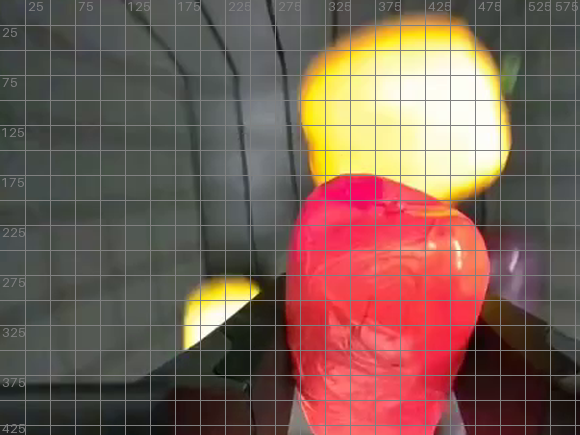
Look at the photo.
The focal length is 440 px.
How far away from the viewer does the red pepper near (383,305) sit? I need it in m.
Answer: 0.071
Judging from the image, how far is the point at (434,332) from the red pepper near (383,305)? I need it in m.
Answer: 0.011
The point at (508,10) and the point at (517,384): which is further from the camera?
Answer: point at (508,10)
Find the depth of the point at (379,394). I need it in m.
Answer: 0.081
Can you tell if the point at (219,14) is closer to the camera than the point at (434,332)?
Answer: no
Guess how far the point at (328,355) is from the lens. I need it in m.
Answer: 0.078
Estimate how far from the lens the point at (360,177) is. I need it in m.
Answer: 0.082
